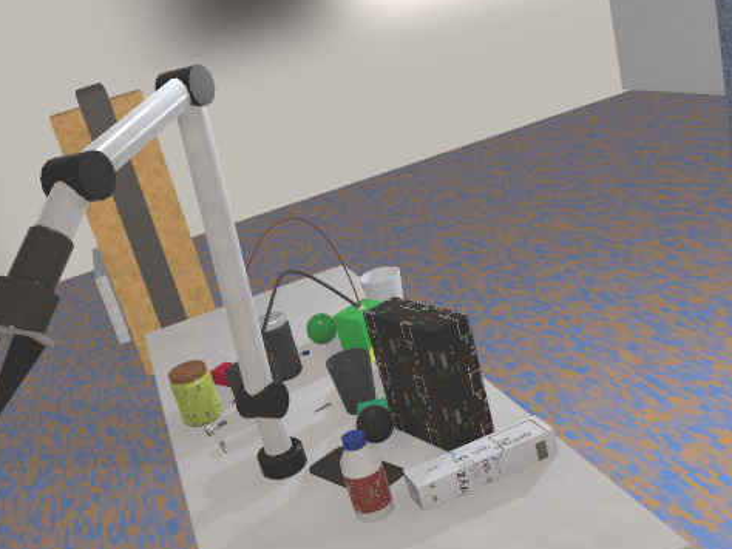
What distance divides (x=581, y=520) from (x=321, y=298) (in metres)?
1.026

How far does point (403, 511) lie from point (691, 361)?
6.009ft

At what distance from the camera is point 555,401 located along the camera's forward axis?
8.777 ft

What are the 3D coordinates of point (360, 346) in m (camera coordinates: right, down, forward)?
(-0.010, 0.132, 1.611)

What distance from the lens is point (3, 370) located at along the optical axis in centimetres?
84.0

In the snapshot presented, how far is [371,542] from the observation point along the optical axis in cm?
108.1

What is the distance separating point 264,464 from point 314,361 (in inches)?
15.55

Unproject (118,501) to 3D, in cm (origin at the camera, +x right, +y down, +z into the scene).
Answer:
(-79.0, 72.6, 276.2)

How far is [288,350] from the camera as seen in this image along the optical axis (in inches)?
62.04

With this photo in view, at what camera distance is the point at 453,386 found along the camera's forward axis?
3.837 ft

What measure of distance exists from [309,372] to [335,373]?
0.237 m

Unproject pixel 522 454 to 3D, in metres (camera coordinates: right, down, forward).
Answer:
(0.204, 0.234, 1.144)

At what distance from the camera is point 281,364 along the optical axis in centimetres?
157.7

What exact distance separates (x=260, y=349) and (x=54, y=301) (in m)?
0.395

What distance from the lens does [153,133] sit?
1054mm

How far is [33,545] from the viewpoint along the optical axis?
2.642 metres

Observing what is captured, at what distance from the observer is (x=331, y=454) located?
1.291 metres
